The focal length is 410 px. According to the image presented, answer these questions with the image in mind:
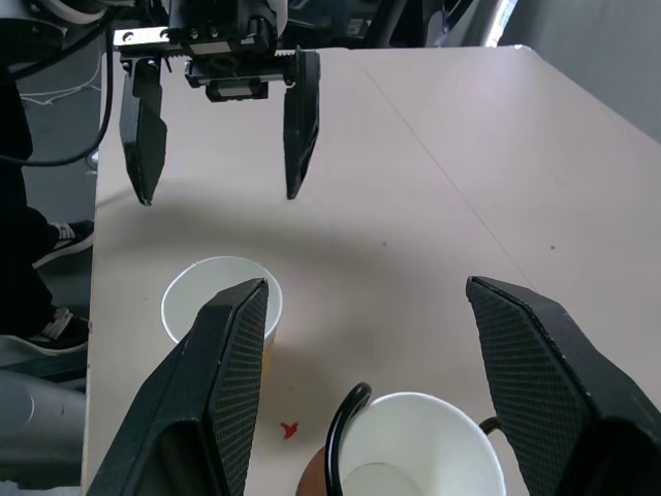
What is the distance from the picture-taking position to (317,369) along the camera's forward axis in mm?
317

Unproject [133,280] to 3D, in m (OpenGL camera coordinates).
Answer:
(-0.168, -0.029, -0.357)

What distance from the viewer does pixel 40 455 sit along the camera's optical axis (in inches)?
15.93

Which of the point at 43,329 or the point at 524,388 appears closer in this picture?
the point at 524,388

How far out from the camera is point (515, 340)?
79 mm

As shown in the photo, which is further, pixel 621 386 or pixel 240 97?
pixel 240 97

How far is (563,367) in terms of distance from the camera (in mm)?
65

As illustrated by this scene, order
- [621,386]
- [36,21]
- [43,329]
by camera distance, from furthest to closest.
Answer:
[43,329] > [36,21] > [621,386]

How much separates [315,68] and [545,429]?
189 mm

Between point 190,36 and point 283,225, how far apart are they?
0.760 feet

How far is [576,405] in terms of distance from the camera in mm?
60

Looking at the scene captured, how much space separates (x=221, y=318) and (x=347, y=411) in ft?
0.421

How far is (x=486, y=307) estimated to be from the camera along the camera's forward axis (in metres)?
0.095

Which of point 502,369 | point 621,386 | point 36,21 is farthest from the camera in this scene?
point 36,21

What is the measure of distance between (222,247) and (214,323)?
0.322m

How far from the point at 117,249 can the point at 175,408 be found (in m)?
0.359

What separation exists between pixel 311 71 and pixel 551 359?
0.179 meters

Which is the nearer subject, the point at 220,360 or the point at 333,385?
the point at 220,360

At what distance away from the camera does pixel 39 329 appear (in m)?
1.069

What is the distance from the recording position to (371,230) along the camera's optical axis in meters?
0.424

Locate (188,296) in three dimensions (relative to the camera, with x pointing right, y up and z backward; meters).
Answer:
(-0.092, -0.032, -0.275)

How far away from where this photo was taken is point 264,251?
0.389 m

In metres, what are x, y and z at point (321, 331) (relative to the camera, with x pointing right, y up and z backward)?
(-0.003, -0.069, -0.339)
